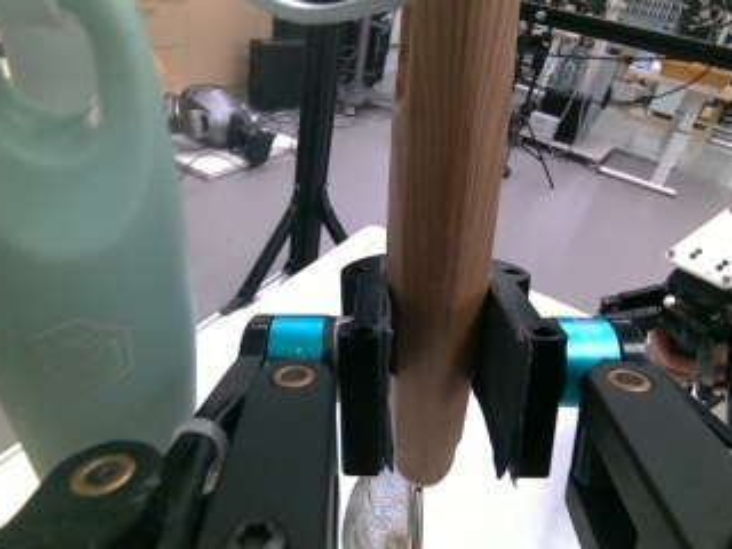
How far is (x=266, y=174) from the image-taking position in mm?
2520

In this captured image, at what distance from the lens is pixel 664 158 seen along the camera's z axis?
331.6 centimetres

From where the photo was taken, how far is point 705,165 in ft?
13.175

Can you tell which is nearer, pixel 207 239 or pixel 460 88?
pixel 460 88

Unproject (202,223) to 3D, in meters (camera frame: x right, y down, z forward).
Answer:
(-0.669, -0.211, 2.056)

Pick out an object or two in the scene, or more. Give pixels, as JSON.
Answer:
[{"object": "green handle", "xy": [58, 229]}]

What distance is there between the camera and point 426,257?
0.285 feet

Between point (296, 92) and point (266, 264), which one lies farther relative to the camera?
point (296, 92)

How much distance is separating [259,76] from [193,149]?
963 millimetres

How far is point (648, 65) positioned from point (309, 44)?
9.073ft

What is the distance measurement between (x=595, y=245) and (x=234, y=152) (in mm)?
1898

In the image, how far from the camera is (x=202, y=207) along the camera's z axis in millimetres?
2162

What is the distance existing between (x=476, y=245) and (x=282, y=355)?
3.8cm

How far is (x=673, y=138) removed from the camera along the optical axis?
10.630 ft

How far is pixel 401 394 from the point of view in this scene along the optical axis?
0.103m

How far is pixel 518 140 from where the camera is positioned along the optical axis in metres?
3.551

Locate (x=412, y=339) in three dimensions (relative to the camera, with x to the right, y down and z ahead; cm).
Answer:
(0.9, 1.2, 9.4)
